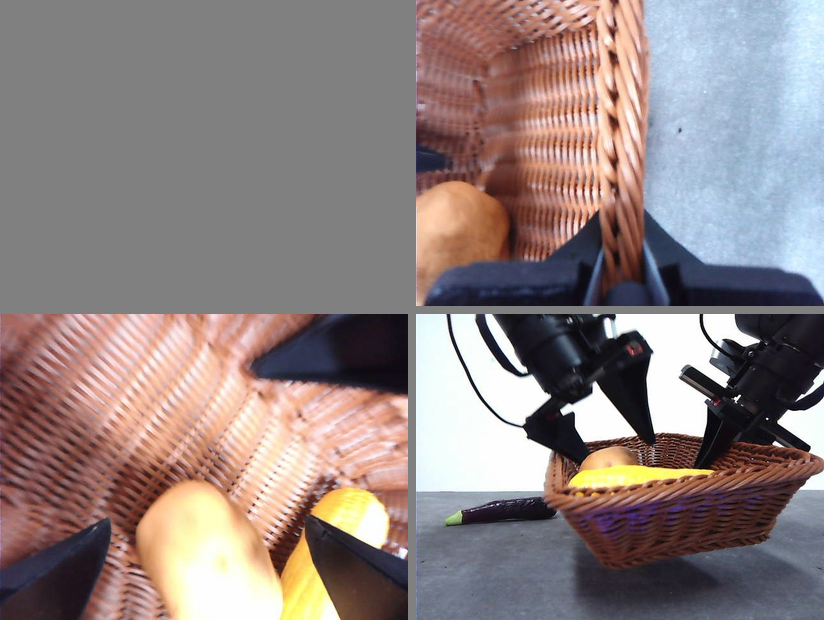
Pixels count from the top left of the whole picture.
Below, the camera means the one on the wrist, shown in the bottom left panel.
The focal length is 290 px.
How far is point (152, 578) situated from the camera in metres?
0.144

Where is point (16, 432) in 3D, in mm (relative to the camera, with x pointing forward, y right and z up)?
(153, -101, 19)

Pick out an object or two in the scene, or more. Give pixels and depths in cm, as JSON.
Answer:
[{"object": "corn", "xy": [344, 518], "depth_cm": 18.4}, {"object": "potato", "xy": [204, 556], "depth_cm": 13.5}]

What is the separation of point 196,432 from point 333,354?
85 mm

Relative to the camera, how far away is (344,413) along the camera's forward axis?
0.637ft

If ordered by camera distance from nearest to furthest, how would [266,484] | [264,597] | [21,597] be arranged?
[21,597], [264,597], [266,484]

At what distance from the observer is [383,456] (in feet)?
0.672

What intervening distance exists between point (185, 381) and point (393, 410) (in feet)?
0.427

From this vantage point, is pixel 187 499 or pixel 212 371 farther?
pixel 212 371

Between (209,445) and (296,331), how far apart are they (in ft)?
0.263

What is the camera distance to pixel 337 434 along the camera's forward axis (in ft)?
0.671

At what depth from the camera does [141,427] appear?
17.0 cm

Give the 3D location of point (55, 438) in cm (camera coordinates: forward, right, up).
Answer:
(15.8, -8.3, 1.6)

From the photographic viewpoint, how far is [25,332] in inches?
5.97

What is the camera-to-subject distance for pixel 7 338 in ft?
0.488

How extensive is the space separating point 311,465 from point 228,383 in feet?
0.274

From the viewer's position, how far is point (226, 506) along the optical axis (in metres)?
0.153

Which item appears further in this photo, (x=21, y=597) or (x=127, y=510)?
(x=127, y=510)
